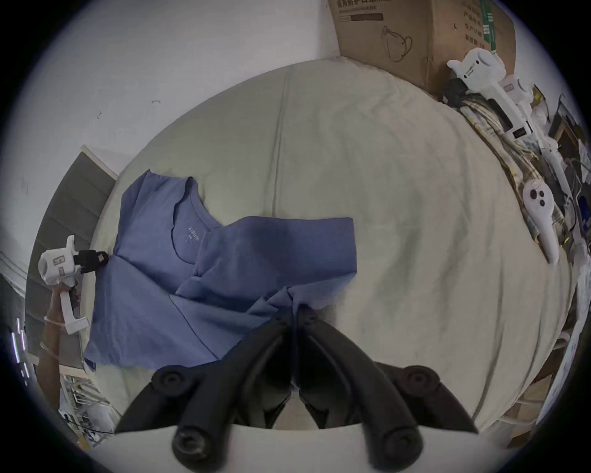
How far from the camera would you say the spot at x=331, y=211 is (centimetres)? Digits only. 17.4
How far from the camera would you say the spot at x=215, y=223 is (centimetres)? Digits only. 20.8
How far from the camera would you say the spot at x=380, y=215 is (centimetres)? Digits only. 15.9
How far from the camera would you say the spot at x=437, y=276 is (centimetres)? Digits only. 12.1
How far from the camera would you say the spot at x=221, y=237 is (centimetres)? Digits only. 19.4
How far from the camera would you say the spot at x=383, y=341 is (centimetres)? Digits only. 11.4
